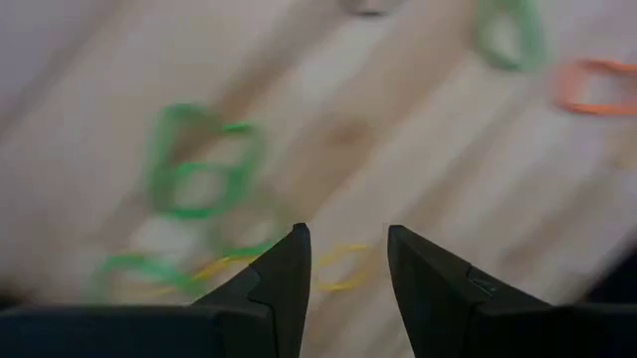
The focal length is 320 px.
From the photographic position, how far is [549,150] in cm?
22.1

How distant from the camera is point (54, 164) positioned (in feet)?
0.493

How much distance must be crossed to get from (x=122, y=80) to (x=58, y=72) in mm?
25

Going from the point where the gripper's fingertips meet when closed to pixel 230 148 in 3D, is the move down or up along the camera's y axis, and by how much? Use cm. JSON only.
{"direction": "up", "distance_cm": 3.6}

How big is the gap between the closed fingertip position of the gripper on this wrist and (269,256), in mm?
38

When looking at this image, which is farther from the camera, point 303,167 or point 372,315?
point 372,315

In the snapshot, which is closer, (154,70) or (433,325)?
(433,325)

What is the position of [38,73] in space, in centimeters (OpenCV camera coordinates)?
(-12.3, -4.7, 13.8)

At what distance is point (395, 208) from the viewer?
204 millimetres

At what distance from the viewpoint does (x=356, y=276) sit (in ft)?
0.700

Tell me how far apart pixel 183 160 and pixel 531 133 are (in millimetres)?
217

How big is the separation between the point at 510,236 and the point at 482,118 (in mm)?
96

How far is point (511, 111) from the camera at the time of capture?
20.3cm

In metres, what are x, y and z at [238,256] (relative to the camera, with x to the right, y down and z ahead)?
(-0.048, 0.043, 0.187)

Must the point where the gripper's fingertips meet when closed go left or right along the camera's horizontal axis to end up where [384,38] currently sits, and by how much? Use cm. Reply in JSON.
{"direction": "right", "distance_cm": 2.3}

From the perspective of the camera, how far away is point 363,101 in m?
0.178

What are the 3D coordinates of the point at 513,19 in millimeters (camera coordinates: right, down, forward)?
(111, -94, 185)

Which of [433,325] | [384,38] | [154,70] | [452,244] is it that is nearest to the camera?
[433,325]

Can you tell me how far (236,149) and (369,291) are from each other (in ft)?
0.429

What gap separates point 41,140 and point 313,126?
0.128m

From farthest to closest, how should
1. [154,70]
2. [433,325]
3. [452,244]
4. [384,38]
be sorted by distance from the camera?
[452,244] → [384,38] → [154,70] → [433,325]

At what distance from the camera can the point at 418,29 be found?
17.3 cm

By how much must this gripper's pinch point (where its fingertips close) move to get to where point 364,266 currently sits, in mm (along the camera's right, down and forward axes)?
(18, 36, 102)

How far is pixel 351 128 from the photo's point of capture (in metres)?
0.181

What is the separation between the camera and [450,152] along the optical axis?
0.202 m

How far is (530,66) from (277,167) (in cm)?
16.7

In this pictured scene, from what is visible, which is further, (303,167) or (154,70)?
(303,167)
